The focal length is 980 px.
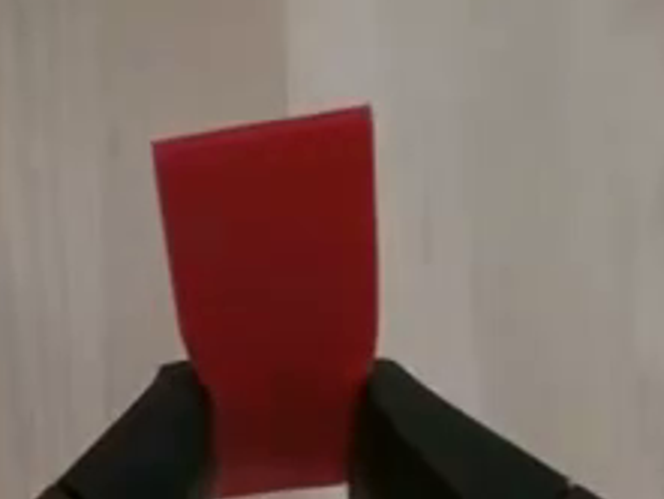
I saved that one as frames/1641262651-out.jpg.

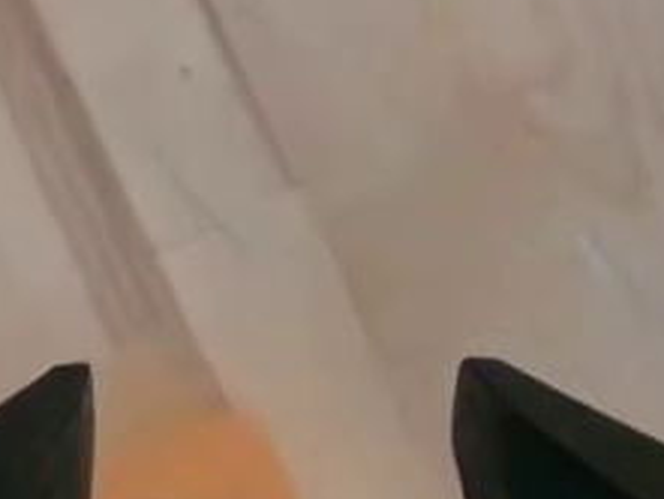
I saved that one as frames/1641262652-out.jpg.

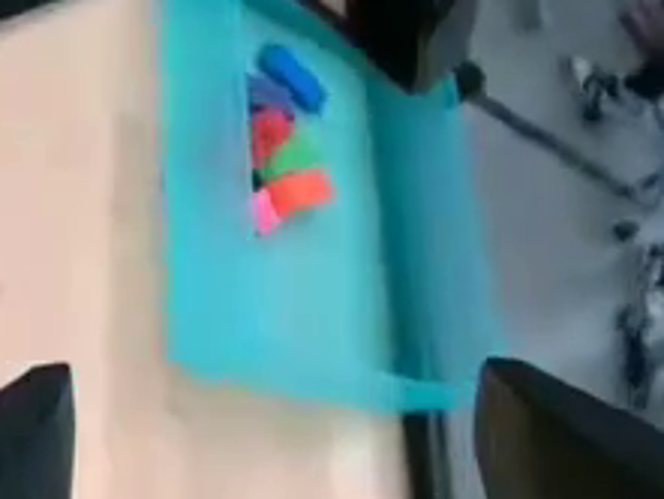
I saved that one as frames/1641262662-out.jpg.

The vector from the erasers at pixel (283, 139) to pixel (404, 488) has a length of 21 cm.
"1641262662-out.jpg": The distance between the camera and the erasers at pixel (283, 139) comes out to 57 cm.
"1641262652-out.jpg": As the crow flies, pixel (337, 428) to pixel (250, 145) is 8 cm.
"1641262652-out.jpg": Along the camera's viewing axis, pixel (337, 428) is 27 cm out.
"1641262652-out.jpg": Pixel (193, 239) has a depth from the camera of 27 cm.
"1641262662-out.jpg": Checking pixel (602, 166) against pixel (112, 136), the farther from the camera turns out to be pixel (602, 166).
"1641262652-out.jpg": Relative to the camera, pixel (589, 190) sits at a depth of 25 cm.
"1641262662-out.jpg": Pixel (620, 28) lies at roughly 372 cm from the camera.
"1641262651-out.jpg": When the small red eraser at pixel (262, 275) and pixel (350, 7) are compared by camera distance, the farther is pixel (350, 7).
